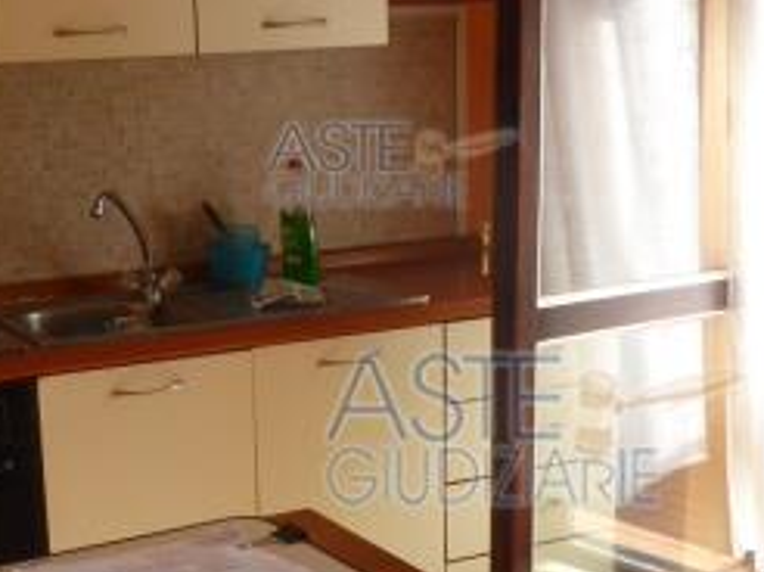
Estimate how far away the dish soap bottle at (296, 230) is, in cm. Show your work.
Opposite edges: (292, 154), (304, 289)
Actual size ≈ 30.9 cm
Size in the image = sqrt((304 - 292)^2 + (289 - 154)^2) = 136 px
Focal length ≈ 1430 px
Distance from the camera = focal length * actual size / size in the image = 1430 * 30.9 / 136 = 324.9 cm
